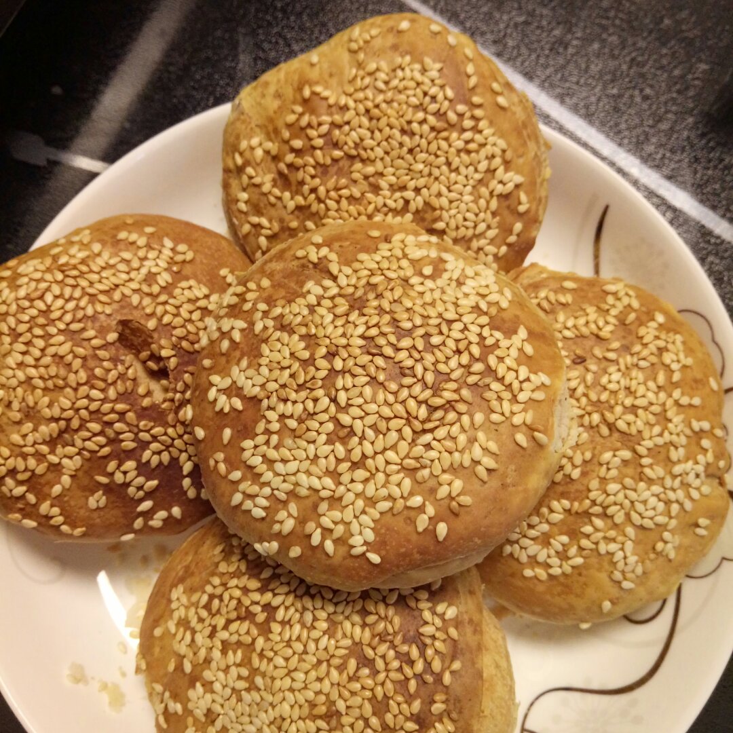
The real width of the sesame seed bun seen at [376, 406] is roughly 0.075m.
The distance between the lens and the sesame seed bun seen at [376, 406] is 0.201m.
